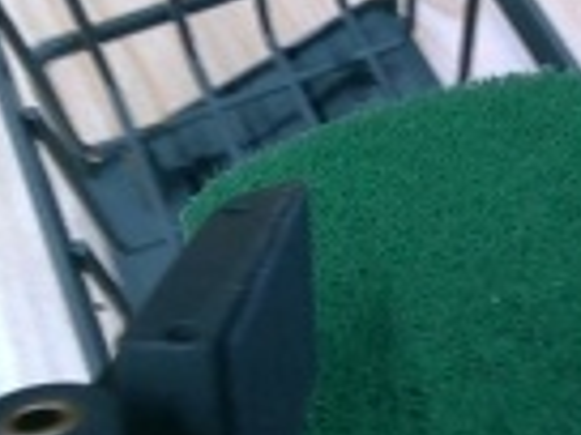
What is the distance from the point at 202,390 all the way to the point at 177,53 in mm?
230

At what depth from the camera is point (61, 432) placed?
0.071 meters

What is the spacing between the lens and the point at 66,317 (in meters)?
0.254

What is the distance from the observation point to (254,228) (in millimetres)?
95

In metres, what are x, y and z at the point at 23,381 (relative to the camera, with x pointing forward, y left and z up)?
(0.248, 0.065, -0.041)

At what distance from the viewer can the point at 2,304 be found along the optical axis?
0.259 metres

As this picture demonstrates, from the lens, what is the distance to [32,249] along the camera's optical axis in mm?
265

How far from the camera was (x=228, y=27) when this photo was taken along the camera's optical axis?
0.296 m

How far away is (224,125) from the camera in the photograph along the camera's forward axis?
23.8 centimetres

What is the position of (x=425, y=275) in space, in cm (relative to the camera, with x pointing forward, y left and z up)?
(12.8, -1.9, -0.8)

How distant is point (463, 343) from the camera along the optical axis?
11.5 centimetres

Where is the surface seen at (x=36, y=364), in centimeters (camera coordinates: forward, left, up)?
(24.9, 6.2, -3.7)

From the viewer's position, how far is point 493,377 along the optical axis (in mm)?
110
